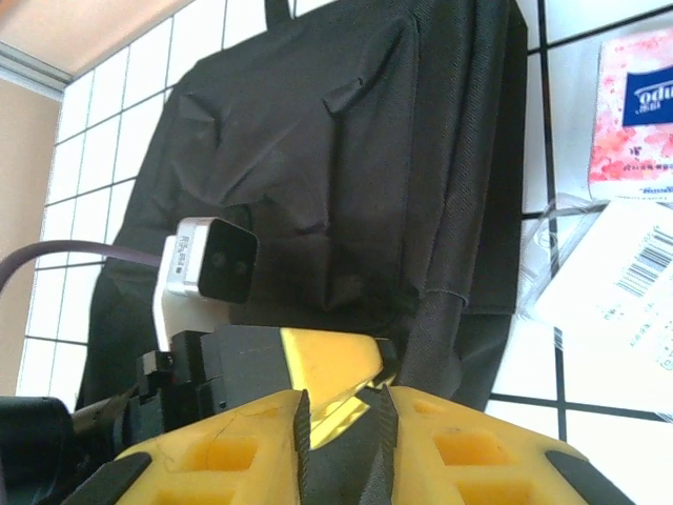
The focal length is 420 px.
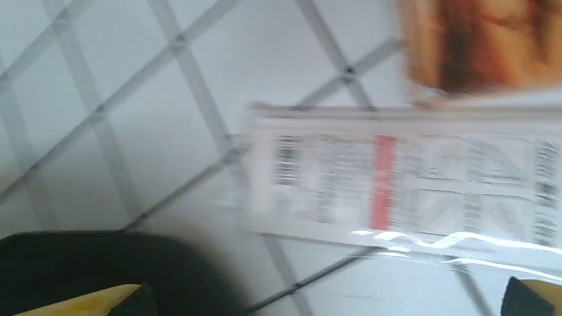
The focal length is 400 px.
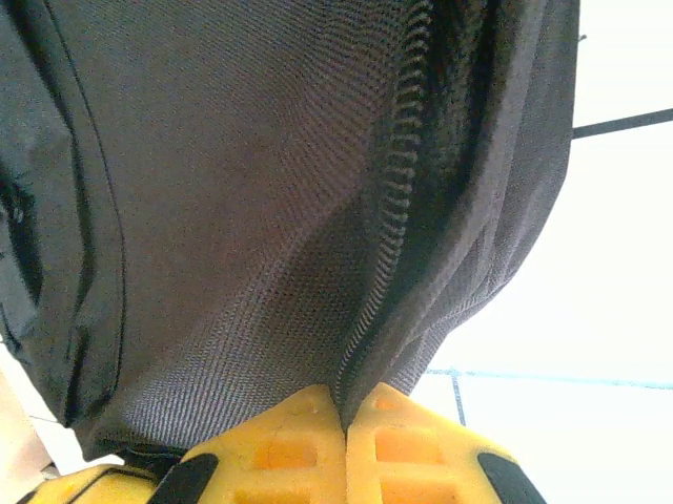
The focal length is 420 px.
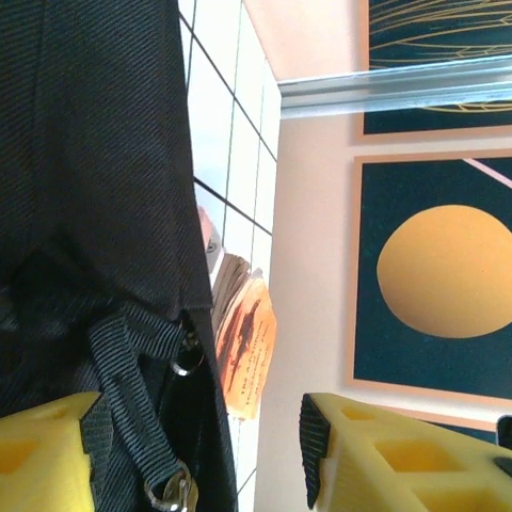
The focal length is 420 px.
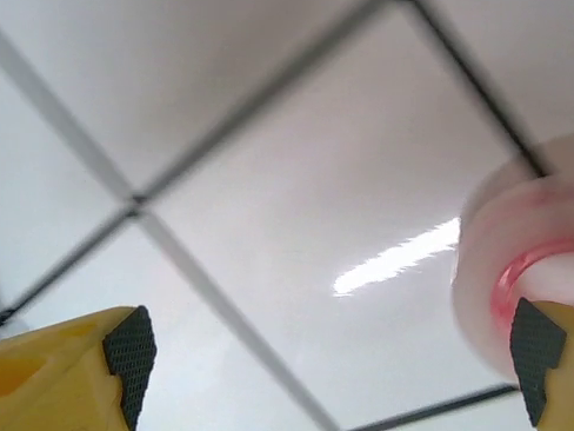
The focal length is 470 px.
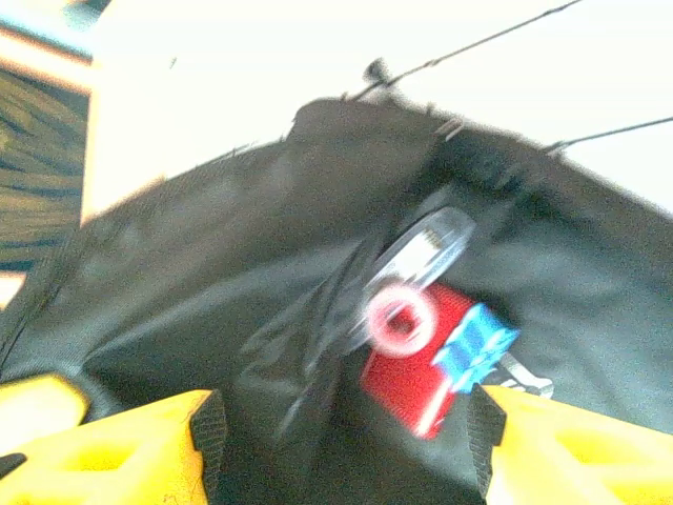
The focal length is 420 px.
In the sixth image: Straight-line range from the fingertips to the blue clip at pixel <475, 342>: 207 millimeters.
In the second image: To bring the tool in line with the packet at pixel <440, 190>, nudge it right.
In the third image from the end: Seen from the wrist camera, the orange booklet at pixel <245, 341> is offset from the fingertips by 40 millimeters right.
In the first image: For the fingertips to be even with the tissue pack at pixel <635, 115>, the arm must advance 123 millimeters.
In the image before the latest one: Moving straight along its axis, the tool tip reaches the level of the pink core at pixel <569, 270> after 15 millimeters.
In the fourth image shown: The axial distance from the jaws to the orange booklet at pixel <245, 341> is 238 millimeters.
